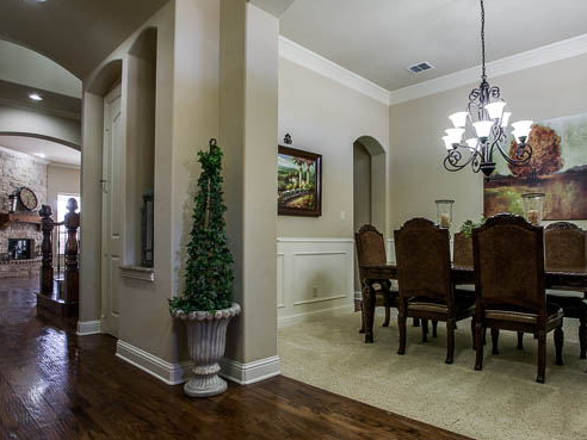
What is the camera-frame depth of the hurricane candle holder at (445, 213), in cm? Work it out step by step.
Opposite edges: (444, 199), (444, 228)
True size parallel to the image plane ~ 30.6 cm
Size in the image = 228 - 199 = 29 px
Focal length ~ 370 px
Depth = focal length * true size / size in the image = 370 * 30.6 / 29 = 390.4 cm
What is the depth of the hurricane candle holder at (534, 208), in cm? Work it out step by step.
Opposite edges: (533, 192), (533, 225)
True size parallel to the image plane ~ 27.7 cm
Size in the image = 225 - 192 = 33 px
Depth = focal length * true size / size in the image = 370 * 27.7 / 33 = 310.6 cm
